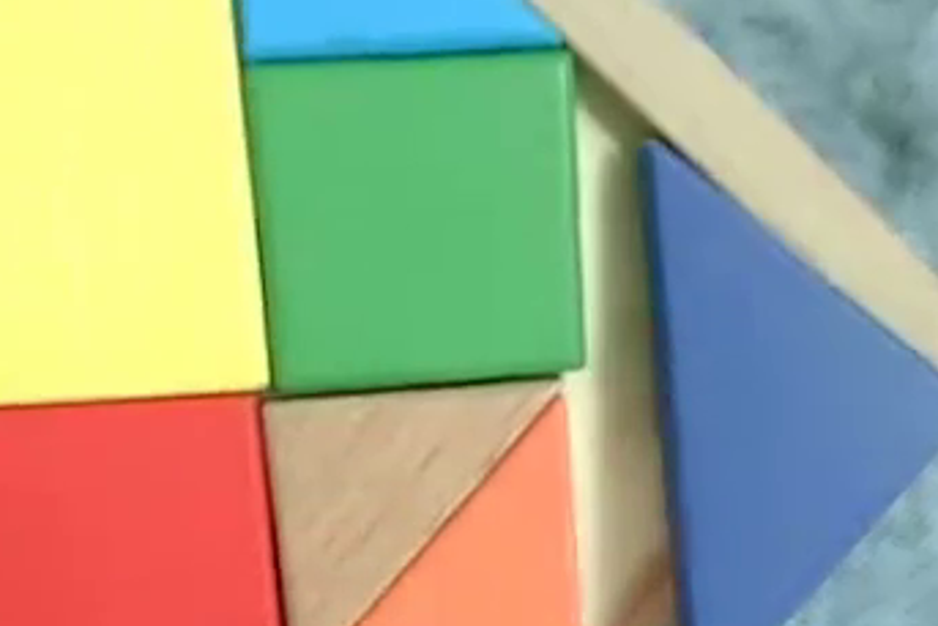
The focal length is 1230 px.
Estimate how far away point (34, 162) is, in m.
0.129
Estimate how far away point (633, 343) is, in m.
0.145
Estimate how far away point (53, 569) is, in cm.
13.9
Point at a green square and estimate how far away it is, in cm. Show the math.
Pixel: (417, 187)
Edges: (409, 62), (423, 384)
Span in the image = sqrt((423 - 409)**2 + (384 - 62)**2) = 322 px
Real span ~ 3.4 cm
Depth = focal length * real span / span in the image = 1230 * 3.4 / 322 = 13.0 cm
